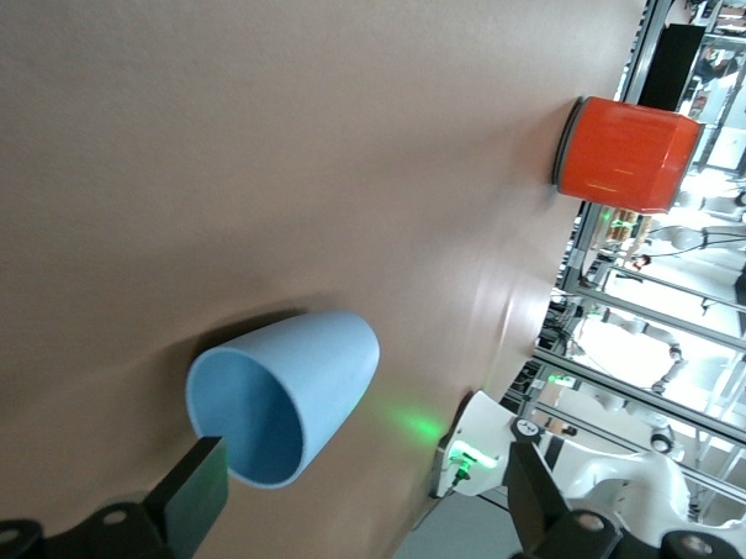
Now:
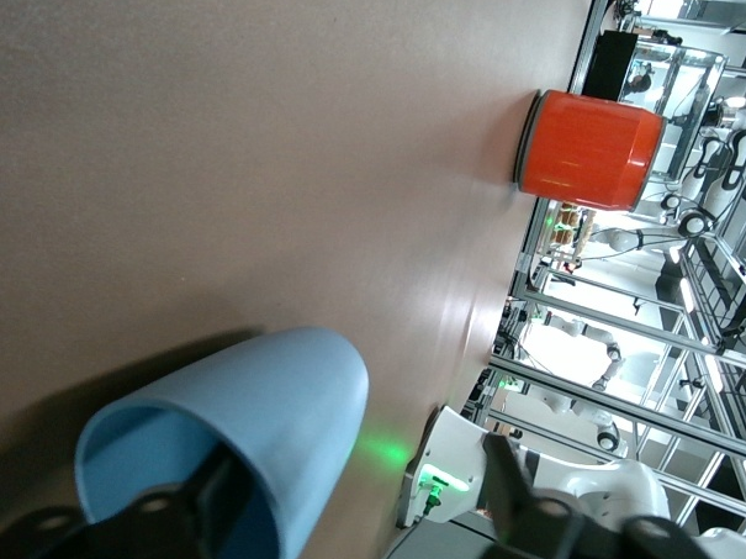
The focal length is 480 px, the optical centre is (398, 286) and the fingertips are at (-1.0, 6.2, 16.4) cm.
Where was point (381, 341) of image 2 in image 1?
[409, 325]
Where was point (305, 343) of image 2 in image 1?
[332, 322]
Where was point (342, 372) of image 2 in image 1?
[357, 343]
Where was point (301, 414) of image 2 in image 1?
[322, 366]
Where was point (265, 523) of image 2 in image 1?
[295, 436]
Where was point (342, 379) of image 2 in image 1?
[356, 348]
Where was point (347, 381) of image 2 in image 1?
[360, 350]
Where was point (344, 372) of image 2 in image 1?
[359, 343]
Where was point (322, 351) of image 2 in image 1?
[343, 328]
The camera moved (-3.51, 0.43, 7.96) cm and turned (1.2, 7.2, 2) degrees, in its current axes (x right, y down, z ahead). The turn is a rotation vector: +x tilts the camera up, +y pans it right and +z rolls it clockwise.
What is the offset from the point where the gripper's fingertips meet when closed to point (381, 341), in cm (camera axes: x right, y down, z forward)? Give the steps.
In image 1: (409, 325)
Lens distortion: small
Corrected for the turn = (409, 325) rotated by (-1.2, -7.2, -2) degrees = (350, 336)
Shift in x = 350 - 381 = -31 px
Pixels from centre = 350 - 398 = -48 px
Depth = (focal length · move right - pixels from centre · move ahead) / shift = (480 · (-3.51) - (-48) · 7.96) / (-31) = (-1684.8 - (-382.08)) / (-31) = -1302.72 / (-31) = 42.0 cm
Right of the camera = (x - centre x) · depth / focal length = (381 - 398) · 42.0 / 480 = -1.5 cm
Down from the camera = (y - centre y) · depth / focal length = (341 - 286) · 42.0 / 480 = 4.8 cm
Offset = (right, down, depth) - fingertips = (-1.5, 4.8, 42.0) - (-1.0, 6.2, 16.4) = (-0.5, -1.4, 25.6) cm
If I closed now, would that point be between the fingertips? no
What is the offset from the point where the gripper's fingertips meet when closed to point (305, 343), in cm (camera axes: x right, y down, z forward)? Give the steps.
In image 1: (332, 322)
Lens distortion: small
Corrected for the turn = (332, 322) rotated by (-1.2, -7.2, -2) degrees = (270, 337)
Shift in x = 270 - 305 = -35 px
Pixels from centre = 270 - 398 = -128 px
Depth = (focal length · move right - pixels from centre · move ahead) / shift = (480 · (-3.51) - (-128) · 7.96) / (-35) = (-1684.8 - (-1018.88)) / (-35) = -665.92 / (-35) = 19.0 cm
Right of the camera = (x - centre x) · depth / focal length = (305 - 398) · 19.0 / 480 = -3.7 cm
Down from the camera = (y - centre y) · depth / focal length = (343 - 286) · 19.0 / 480 = 2.3 cm
Offset = (right, down, depth) - fingertips = (-3.7, 2.3, 19.0) - (-1.0, 6.2, 16.4) = (-2.7, -3.9, 2.6) cm
If I closed now, would that point be between the fingertips? no
